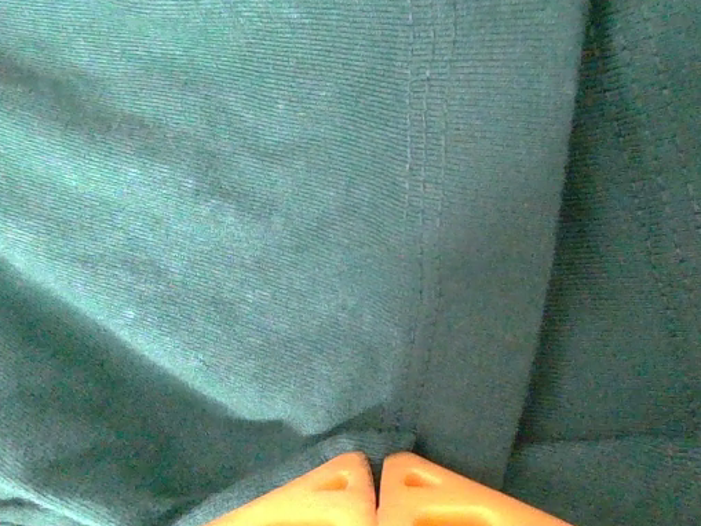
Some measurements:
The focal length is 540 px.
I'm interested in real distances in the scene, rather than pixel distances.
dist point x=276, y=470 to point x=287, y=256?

Estimated: 4.3 centimeters.

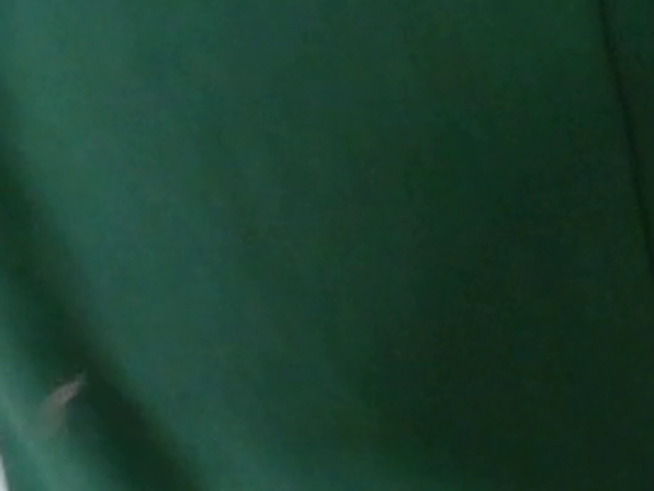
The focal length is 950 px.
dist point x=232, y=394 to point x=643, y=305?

Estimated: 5.3 centimeters.

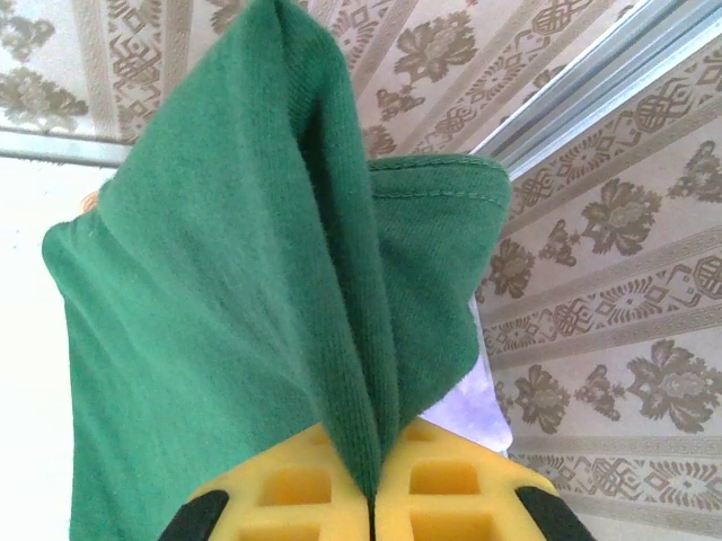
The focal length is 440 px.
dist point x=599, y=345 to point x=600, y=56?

Estimated: 24.2 centimeters.

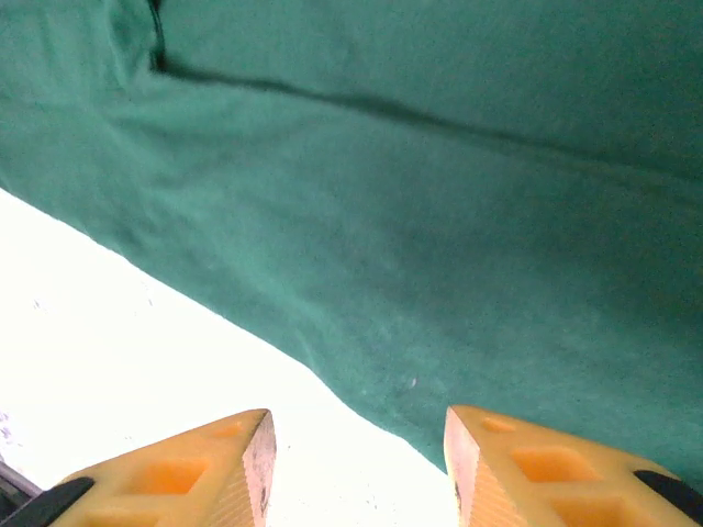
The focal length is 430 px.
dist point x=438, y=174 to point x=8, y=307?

Estimated: 37.3 centimeters.

